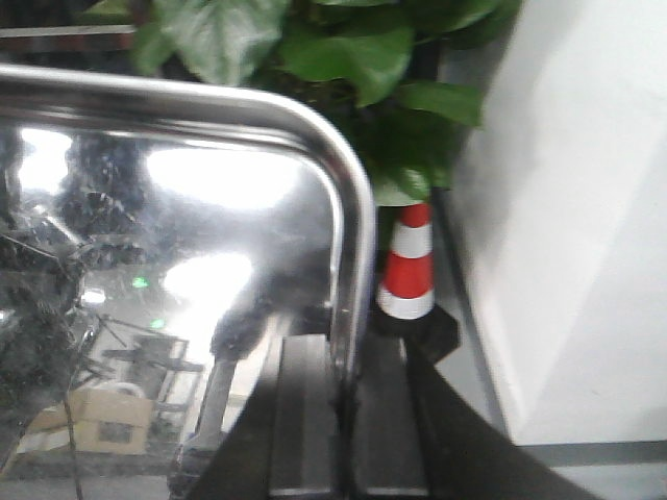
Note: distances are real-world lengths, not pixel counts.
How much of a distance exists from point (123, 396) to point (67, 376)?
0.020m

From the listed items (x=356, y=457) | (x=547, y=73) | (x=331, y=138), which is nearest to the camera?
(x=356, y=457)

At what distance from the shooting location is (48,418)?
0.523ft

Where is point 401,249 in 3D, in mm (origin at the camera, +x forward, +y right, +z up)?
(1071, 143, -33)

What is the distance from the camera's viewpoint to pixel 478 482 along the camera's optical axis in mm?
70

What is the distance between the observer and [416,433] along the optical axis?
3.46 inches

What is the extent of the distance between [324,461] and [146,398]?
0.091m

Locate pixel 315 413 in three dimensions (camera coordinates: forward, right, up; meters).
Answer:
(0.093, -0.003, -0.033)

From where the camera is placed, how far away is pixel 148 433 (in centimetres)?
15.5

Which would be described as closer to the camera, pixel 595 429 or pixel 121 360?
pixel 121 360

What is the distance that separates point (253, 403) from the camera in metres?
0.095

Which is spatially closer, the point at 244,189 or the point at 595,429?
the point at 244,189

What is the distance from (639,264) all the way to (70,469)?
71.8cm

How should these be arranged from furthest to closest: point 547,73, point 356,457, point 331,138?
point 547,73 > point 331,138 > point 356,457

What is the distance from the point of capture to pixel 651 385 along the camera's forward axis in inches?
33.36

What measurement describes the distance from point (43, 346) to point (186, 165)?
0.238ft

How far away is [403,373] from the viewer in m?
0.102

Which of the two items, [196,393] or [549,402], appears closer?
[196,393]

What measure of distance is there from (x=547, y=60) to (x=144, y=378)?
0.903 meters

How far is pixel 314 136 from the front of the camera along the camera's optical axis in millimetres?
142

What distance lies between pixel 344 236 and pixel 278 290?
0.082 ft

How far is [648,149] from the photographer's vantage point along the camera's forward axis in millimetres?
600

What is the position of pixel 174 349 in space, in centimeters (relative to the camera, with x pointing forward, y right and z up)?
(15.6, -4.8, -3.5)
